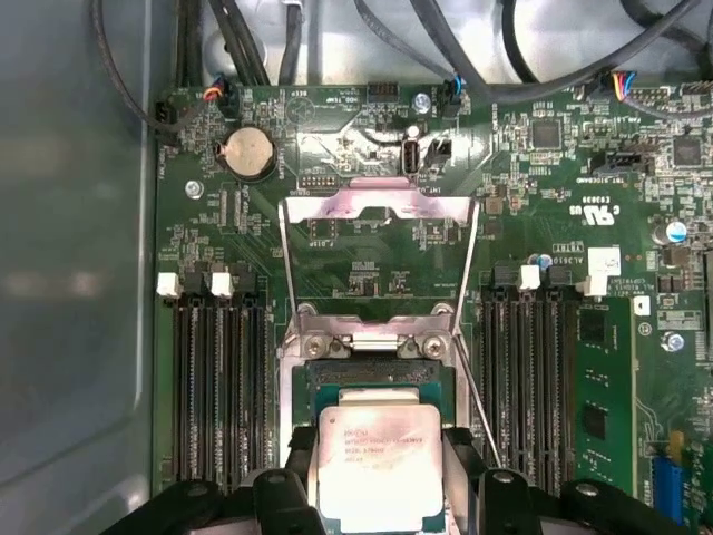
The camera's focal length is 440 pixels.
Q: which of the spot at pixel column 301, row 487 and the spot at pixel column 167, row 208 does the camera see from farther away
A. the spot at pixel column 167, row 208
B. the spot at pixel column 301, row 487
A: A
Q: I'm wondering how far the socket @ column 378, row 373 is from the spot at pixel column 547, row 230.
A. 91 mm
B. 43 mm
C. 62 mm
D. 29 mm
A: A
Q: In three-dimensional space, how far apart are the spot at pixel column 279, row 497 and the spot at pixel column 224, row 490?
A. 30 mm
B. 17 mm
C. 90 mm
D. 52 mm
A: C
